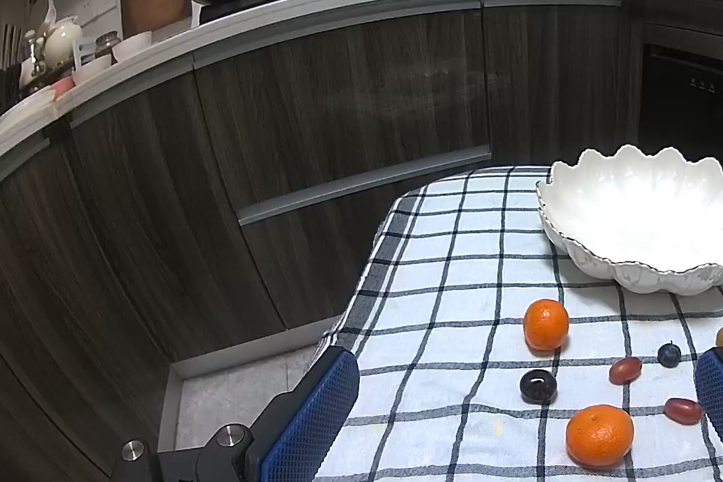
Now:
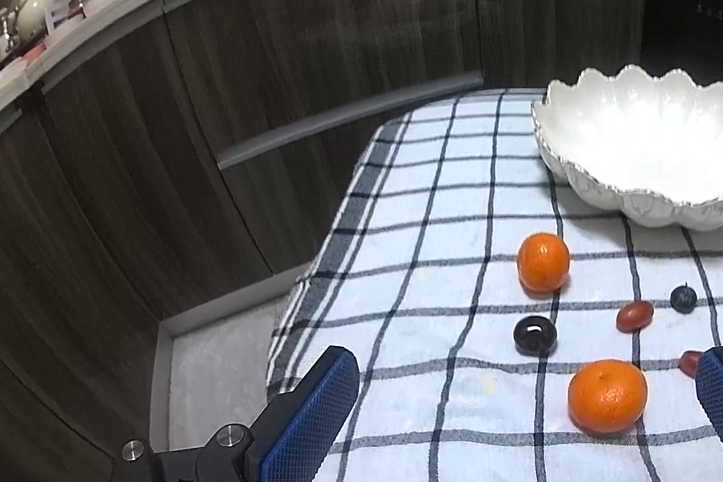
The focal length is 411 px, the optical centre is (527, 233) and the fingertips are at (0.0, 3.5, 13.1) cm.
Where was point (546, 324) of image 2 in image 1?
[548, 376]
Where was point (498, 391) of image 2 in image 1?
[505, 432]
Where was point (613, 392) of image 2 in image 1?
[603, 430]
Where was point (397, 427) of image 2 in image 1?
[417, 461]
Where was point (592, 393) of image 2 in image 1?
[586, 431]
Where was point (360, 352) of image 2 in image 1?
[384, 398]
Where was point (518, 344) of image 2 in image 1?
[523, 393]
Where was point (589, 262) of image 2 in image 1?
[586, 325]
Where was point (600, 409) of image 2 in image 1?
[592, 445]
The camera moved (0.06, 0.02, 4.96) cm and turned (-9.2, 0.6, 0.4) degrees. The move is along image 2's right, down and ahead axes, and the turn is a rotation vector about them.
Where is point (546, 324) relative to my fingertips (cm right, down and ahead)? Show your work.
Same point in image 1: (548, 376)
Lens distortion: too large to triangulate
Depth ≈ 26.8 cm
Right of the camera = (x − centre x) × depth / focal length = (546 − 527) × 26.8 / 411 = 1.2 cm
Down from the camera = (y − centre y) × depth / focal length = (324 − 233) × 26.8 / 411 = 5.9 cm
From the fingertips = (right, down, depth) − fingertips = (1.2, 5.9, 26.8) − (0.0, 3.5, 13.1) = (1.2, 2.4, 13.7) cm
Between the fingers? no
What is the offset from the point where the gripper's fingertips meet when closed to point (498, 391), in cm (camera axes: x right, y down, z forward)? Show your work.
Same point in image 1: (505, 432)
Lens distortion: too large to triangulate
Depth ≈ 24.7 cm
Right of the camera ≈ -1.9 cm
Down from the camera ≈ 10.0 cm
From the fingertips = (right, down, depth) − fingertips = (-1.9, 10.0, 24.7) − (0.0, 3.5, 13.1) = (-1.9, 6.5, 11.6) cm
Between the fingers? no
